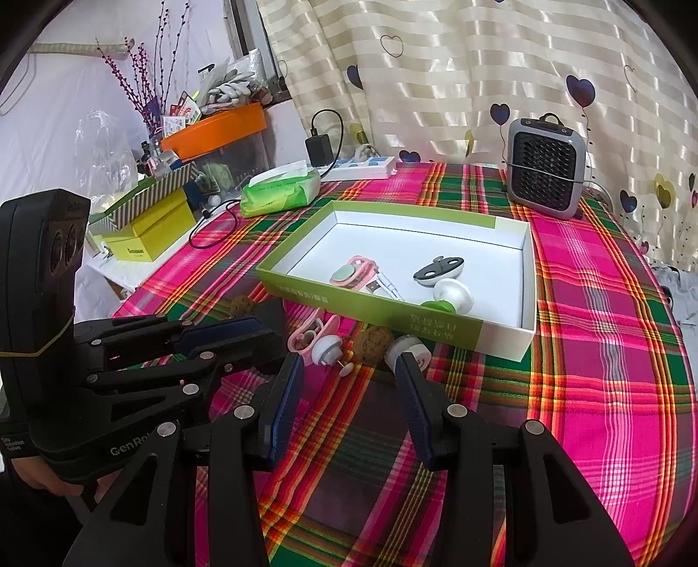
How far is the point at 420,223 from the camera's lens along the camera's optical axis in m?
0.292

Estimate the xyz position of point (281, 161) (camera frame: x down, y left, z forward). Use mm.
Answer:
(-364, 185, 667)

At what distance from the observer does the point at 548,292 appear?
201 millimetres

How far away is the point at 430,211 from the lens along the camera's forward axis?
27.6cm

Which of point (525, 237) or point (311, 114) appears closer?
point (525, 237)

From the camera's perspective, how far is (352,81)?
1.421 ft

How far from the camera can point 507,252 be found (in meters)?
0.248

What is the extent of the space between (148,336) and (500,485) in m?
0.222

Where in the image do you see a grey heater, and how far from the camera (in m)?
(545, 172), 0.259 m

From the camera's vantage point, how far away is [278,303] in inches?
8.86

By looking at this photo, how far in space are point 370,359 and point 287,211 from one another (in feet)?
1.096

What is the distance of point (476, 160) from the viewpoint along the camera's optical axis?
0.462m

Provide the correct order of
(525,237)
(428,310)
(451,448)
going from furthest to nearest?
1. (525,237)
2. (428,310)
3. (451,448)

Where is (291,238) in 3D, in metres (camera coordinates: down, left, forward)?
(-0.058, 0.062, 0.285)

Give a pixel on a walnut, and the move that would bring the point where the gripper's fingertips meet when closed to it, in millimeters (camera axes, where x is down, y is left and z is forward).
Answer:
[373,344], offset (-2, -16, 47)

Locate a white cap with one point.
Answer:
[408,346]

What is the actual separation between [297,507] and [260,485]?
29 mm

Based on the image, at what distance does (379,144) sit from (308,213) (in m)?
0.265

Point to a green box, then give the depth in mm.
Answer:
(501,338), 156 mm

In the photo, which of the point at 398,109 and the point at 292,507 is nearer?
the point at 292,507

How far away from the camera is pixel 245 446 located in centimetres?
6.2
